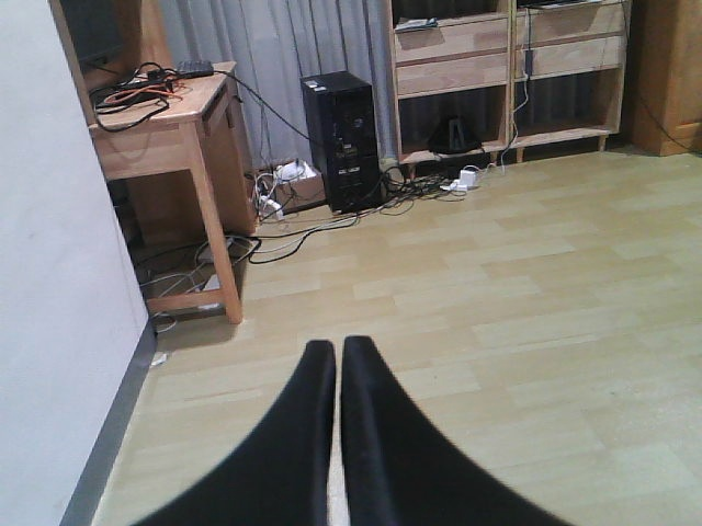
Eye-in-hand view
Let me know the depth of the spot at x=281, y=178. about 107.5 in
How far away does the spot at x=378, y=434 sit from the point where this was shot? about 3.1 in
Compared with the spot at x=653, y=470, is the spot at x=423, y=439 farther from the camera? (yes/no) no
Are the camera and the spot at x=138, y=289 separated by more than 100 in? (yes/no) no
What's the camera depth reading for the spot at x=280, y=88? about 119.3 in
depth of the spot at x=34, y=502 about 40.0 in
